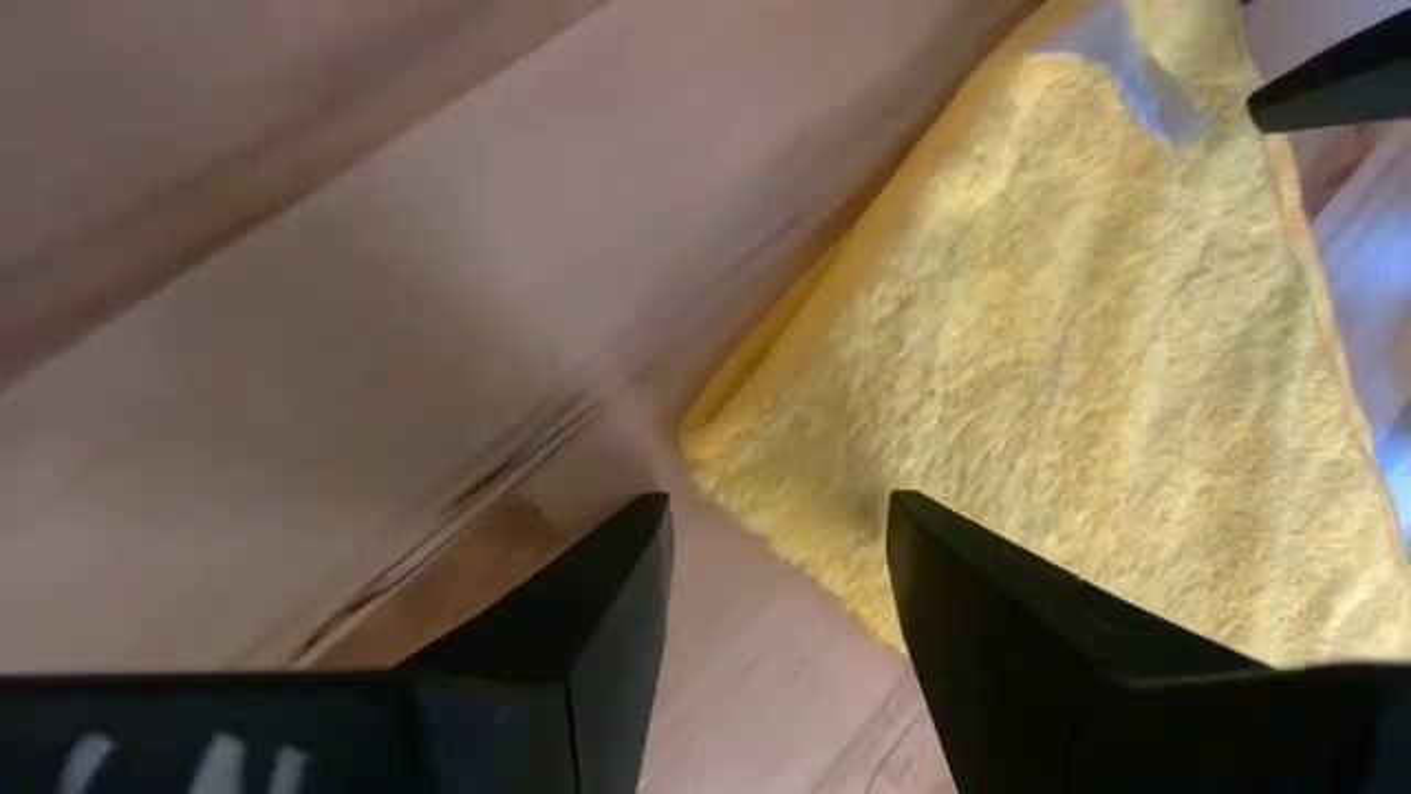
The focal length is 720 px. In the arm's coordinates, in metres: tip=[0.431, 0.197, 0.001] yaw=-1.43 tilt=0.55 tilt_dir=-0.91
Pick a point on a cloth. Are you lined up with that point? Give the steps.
Cloth: at (1046, 353)
Spot straight below the gripper: (772, 516)
Offset right in the picture ≈ 0.060 m
Offset up in the picture ≈ 0.024 m
Picture right, in the arm's axes = (cos(yaw), sin(yaw)) = (cos(-1.43), sin(-1.43)) = (0.140, -0.990)
Picture up, in the arm's axes = (-sin(yaw), cos(yaw)) = (0.990, 0.140)
Move = offset right × picture right + offset up × picture up = 0.060 × (0.140, -0.990) + 0.024 × (0.990, 0.140) = (0.032, -0.056) m
Goal = tip + move = (0.431, 0.197) + (0.032, -0.056) = (0.463, 0.141) m
Distance to move = √(0.032² + (-0.056)²) = 0.064 m
Lined up (within 0.02 m)? 0.064 ≥ 0.02, so no
